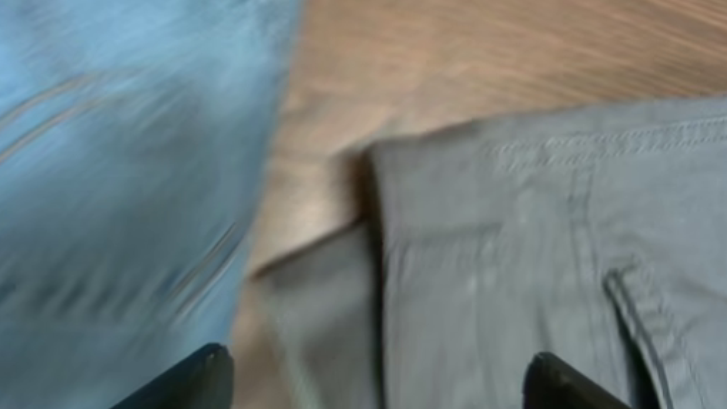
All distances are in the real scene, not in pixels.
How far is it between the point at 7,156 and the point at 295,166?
0.09m

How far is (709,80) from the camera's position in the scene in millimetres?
230

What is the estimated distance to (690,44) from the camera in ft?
0.75

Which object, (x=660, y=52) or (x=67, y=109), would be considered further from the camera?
(x=660, y=52)

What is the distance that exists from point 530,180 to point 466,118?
0.04 metres

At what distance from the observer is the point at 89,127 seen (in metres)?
0.14

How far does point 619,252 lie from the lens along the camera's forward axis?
0.667 ft

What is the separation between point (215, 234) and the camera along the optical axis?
14.5cm

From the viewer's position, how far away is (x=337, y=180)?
0.18m

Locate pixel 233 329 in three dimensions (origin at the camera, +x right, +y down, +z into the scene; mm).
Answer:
(-47, 45, 169)

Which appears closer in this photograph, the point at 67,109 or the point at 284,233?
the point at 67,109

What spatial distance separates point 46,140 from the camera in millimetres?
132

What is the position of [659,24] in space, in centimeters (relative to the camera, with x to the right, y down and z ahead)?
(15.0, -9.1, 22.6)

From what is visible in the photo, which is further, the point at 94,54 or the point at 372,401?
the point at 372,401

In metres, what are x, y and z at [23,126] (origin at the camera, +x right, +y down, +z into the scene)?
(-0.094, -0.022, 0.131)

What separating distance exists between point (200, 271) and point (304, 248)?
0.04 meters

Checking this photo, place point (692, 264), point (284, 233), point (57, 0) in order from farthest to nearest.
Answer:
1. point (692, 264)
2. point (284, 233)
3. point (57, 0)

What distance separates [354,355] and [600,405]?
0.396 ft

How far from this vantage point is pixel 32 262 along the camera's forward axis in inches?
5.22

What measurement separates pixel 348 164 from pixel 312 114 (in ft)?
0.08

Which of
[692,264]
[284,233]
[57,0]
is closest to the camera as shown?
[57,0]

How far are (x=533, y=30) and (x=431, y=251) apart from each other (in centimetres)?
11.4

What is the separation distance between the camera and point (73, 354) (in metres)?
0.13
